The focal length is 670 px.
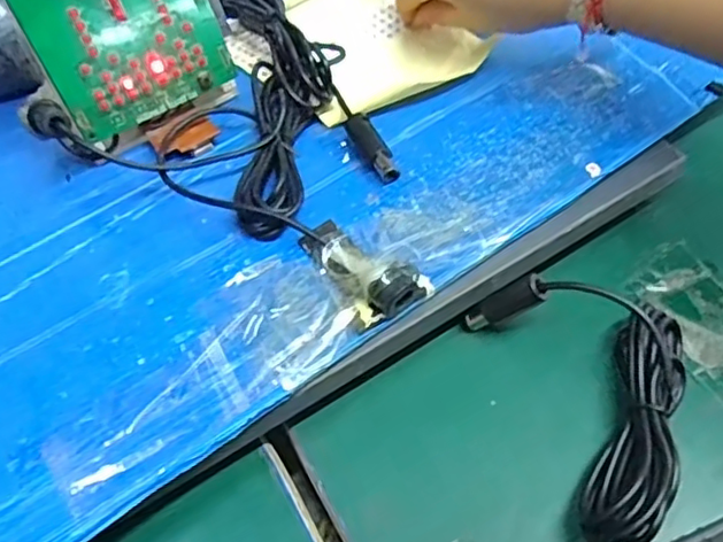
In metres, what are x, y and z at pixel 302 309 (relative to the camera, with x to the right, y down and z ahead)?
(-0.025, 0.017, 0.291)

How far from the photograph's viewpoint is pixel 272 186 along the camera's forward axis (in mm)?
324

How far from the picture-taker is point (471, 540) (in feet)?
0.88

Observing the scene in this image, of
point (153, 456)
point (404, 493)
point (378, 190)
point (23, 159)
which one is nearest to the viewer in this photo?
point (153, 456)

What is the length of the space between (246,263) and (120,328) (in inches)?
2.50

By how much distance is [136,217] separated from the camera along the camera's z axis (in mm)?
341

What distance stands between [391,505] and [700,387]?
14.6 centimetres

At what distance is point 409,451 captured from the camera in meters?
0.29

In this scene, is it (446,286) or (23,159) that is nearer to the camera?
(446,286)

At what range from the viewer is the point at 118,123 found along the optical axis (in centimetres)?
35.0

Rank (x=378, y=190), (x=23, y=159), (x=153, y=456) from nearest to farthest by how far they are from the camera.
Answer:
1. (x=153, y=456)
2. (x=378, y=190)
3. (x=23, y=159)

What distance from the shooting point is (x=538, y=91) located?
37.0 cm

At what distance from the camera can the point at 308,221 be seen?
327 millimetres

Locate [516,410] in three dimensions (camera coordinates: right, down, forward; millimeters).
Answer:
(69, 62, 299)

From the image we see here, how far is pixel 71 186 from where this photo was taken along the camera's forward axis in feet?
1.19

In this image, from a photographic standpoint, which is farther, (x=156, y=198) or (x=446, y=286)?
(x=156, y=198)

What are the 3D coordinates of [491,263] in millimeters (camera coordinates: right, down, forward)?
(60, -3, 308)

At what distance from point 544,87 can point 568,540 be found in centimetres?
23.5

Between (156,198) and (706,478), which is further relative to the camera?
(156,198)

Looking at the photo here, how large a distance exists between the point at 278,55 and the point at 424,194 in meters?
0.12

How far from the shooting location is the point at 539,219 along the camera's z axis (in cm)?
31.6

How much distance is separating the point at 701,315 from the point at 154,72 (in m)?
0.30

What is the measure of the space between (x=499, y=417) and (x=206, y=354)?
0.431 ft
